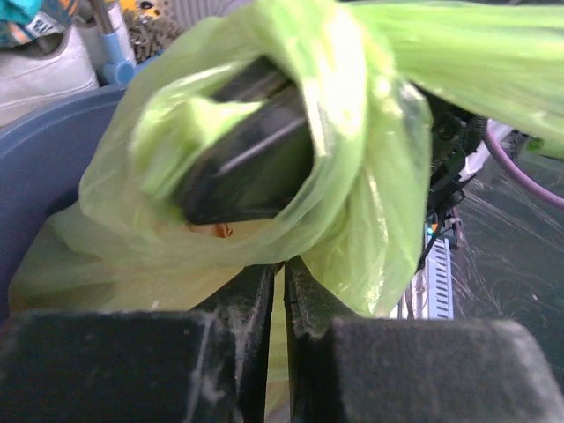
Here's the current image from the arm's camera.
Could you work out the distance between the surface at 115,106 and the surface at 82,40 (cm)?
About 33 centimetres apart.

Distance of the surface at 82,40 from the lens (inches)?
It's roughly 19 inches from the lens.

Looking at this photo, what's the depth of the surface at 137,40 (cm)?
It's 60 centimetres away.

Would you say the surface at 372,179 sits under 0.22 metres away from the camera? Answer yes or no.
Yes.

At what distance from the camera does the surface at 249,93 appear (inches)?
Roughly 4 inches from the viewpoint.

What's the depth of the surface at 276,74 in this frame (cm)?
10 centimetres, roughly.

